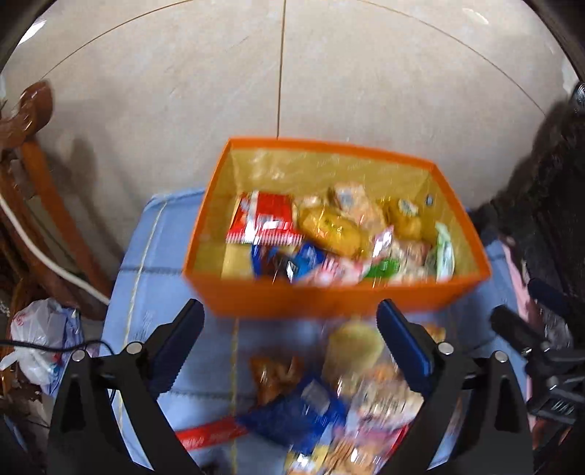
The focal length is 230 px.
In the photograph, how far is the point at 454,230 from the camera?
0.258 meters

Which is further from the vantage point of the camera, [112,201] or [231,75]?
[112,201]

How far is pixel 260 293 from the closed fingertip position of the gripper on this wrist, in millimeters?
60

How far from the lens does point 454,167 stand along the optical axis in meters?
0.302

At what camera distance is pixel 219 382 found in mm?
214

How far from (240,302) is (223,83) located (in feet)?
0.851

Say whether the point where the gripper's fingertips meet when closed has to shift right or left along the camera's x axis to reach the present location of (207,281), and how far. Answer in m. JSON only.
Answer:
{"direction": "left", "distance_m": 0.064}

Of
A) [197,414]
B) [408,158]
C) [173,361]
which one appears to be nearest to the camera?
[173,361]

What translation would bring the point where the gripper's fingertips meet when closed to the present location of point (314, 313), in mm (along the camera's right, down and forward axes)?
(28, 44, 102)

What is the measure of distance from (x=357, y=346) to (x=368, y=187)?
0.841 feet

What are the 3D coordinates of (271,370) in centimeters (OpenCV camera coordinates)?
(-1.8, 14.1, 21.4)

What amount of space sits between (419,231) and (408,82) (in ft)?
0.737

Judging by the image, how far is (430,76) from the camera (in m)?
0.189

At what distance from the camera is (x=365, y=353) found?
19.6 cm

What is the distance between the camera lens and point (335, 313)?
0.232 meters

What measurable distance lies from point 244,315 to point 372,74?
0.334m

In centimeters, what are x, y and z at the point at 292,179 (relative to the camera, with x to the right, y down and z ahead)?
(0.6, -9.6, 34.6)

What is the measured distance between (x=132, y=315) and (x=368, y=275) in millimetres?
319

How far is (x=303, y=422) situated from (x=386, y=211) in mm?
330

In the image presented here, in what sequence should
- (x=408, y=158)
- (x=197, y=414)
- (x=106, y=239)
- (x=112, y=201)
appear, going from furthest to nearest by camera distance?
(x=106, y=239) → (x=112, y=201) → (x=408, y=158) → (x=197, y=414)

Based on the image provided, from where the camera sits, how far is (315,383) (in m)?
0.175

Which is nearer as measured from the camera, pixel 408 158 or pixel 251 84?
pixel 251 84

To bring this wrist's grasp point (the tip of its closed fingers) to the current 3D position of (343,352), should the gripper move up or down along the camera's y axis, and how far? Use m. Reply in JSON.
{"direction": "down", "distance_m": 0.078}

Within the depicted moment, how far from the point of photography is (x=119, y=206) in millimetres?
398

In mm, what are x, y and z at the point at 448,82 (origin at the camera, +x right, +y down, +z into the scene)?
(217, -215, 188)

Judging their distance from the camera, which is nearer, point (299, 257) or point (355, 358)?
point (355, 358)

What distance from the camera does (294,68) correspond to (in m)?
0.209
